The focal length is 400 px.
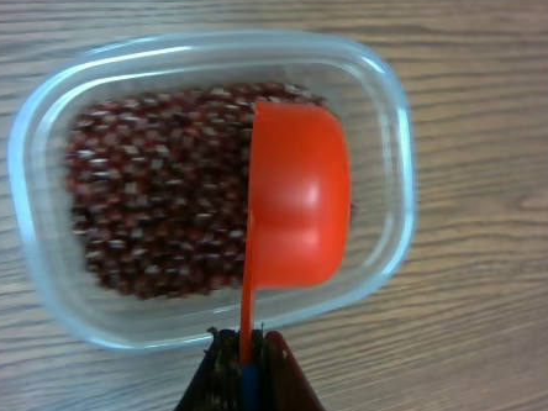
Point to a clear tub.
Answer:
[30, 180]

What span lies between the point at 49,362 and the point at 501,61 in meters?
0.337

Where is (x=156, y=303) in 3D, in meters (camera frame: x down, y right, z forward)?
(0.044, -0.054, 0.180)

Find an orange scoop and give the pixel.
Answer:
(298,206)

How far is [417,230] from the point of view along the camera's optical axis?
0.892 ft

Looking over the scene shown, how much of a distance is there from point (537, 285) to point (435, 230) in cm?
10.7

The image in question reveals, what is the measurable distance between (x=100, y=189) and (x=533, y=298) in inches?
12.47

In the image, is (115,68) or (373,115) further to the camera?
(373,115)

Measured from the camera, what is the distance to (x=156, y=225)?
17.3cm

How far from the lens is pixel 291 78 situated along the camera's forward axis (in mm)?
190

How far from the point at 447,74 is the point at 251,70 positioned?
15.3cm

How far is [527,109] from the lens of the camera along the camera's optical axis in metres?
0.285

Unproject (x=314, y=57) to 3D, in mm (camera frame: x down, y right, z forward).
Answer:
(-60, 16, 164)

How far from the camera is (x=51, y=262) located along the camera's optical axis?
14.3cm

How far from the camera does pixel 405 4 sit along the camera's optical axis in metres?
0.247

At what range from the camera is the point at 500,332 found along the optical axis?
0.306 metres

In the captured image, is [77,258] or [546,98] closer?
[77,258]

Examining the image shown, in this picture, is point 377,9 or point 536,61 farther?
point 536,61

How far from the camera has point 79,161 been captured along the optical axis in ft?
0.546
